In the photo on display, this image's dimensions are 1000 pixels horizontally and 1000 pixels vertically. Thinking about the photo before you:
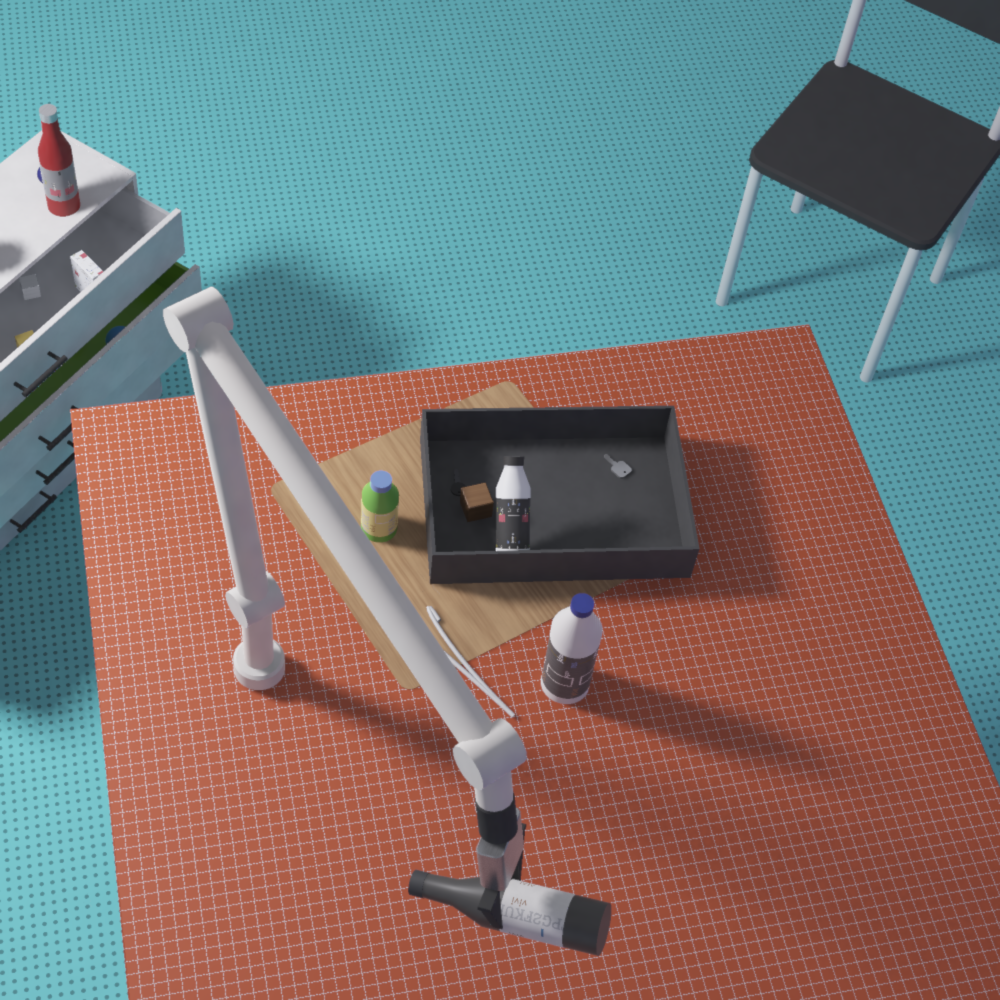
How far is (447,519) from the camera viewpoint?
101.72 inches

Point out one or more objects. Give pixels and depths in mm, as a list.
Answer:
- bottle (572, 651): 2311 mm
- key (618, 467): 2660 mm

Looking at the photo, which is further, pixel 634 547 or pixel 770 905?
pixel 634 547

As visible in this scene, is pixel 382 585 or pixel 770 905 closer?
pixel 382 585

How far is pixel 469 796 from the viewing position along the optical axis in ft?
7.65

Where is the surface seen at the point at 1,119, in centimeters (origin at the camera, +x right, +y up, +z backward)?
(-121.0, 92.4, -427.9)

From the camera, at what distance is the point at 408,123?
14.384 feet

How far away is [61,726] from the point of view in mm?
3348

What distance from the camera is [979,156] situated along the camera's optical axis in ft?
12.47

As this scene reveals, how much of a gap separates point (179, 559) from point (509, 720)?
52.8 centimetres

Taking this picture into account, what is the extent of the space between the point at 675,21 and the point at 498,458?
2.42 meters

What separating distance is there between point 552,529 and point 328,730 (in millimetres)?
461

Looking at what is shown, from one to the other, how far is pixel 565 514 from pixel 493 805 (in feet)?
2.66

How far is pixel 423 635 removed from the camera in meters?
1.84

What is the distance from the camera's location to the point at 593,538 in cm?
258.5

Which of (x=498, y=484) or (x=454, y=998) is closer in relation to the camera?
(x=454, y=998)

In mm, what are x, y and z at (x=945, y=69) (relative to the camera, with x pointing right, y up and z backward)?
(1180, 1140, -4667)

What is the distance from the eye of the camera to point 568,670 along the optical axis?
235.2cm
